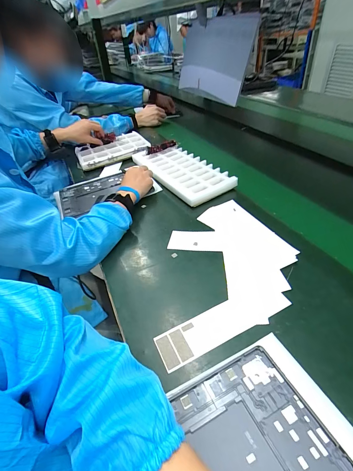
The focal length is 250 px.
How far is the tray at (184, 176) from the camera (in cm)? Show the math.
Edges: (138, 152), (219, 195)
Physical size ≈ 28.2 cm
Size in the image = sqrt((219 - 138)^2 + (195 - 152)^2) = 92 px
Distance from the camera = focal length * physical size / size in the image = 250 * 28.2 / 92 = 76.6 cm
